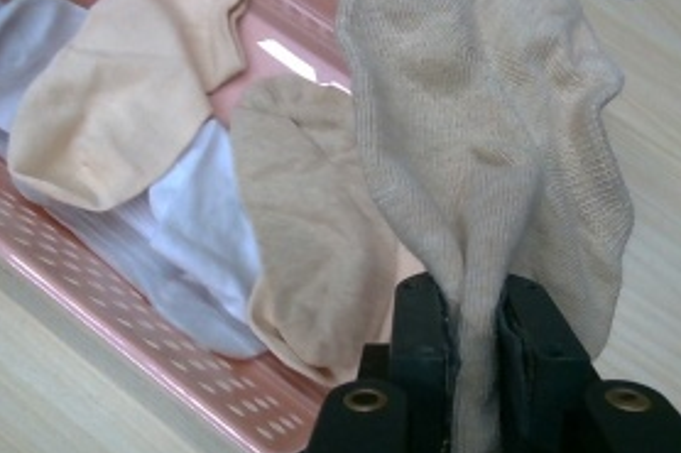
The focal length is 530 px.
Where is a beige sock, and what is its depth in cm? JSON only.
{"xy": [113, 111], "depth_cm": 29.0}
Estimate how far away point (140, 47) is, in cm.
29.5
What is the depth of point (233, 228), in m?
0.284
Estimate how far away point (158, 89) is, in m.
0.294
